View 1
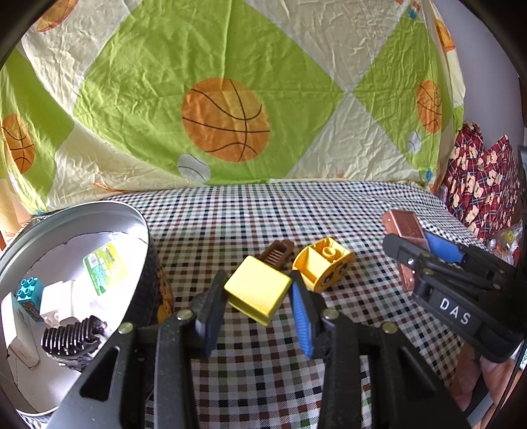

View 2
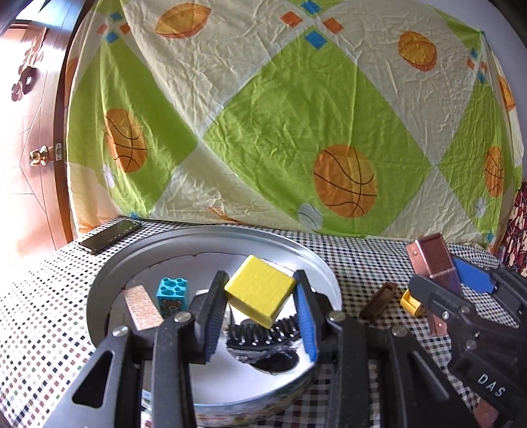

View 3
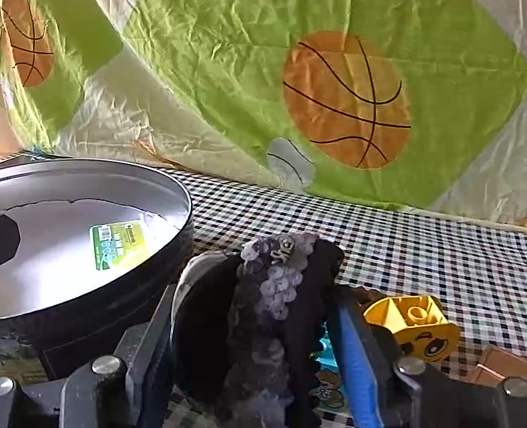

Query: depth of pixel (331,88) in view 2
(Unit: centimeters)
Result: 35.5 cm.
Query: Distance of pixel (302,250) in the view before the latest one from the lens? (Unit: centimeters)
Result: 27.7 cm.
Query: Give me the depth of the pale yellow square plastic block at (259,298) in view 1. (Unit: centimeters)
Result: 9.8 cm.
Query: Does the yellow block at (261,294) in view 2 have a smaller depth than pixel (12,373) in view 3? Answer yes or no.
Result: Yes.
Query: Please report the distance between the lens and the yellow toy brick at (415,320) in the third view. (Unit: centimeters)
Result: 20.8 cm.
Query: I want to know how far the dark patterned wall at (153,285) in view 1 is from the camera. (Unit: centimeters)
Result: 12.5 cm.
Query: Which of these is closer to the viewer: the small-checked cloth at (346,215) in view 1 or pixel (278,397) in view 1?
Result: Pixel (278,397) in view 1.
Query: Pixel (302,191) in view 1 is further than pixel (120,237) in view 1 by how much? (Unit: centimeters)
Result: 17.2 cm.
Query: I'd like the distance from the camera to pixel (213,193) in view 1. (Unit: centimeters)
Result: 35.8 cm.
